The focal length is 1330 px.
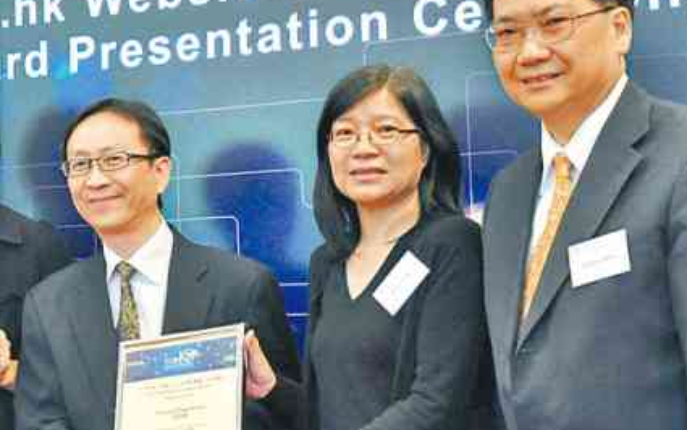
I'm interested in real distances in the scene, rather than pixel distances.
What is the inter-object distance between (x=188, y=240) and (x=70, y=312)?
437mm

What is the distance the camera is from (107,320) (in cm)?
307

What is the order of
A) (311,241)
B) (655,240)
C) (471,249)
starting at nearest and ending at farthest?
(655,240)
(471,249)
(311,241)

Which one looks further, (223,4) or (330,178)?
(223,4)

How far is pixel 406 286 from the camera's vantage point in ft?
9.32

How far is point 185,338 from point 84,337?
28 centimetres

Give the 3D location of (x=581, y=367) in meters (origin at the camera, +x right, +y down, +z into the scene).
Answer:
(0.42, 0.27, 2.38)

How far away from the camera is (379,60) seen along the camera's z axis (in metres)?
3.53

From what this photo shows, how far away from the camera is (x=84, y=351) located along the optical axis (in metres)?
3.05

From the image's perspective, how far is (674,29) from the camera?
3.25 metres

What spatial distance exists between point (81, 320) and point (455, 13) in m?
1.24

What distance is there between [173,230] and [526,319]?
41.6 inches

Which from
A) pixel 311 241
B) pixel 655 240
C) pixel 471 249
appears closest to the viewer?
pixel 655 240

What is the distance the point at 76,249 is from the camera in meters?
3.82

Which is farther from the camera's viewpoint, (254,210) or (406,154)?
(254,210)

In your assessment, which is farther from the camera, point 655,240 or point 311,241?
point 311,241

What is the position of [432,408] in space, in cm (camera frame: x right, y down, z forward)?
(18, 39, 274)

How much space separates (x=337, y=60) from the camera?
3573mm

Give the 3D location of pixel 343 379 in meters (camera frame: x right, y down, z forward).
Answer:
(0.00, 0.35, 2.87)

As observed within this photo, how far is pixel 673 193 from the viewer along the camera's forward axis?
2334 mm

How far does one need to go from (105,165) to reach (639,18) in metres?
1.34

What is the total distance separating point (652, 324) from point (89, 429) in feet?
4.38

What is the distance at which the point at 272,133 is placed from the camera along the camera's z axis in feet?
11.9
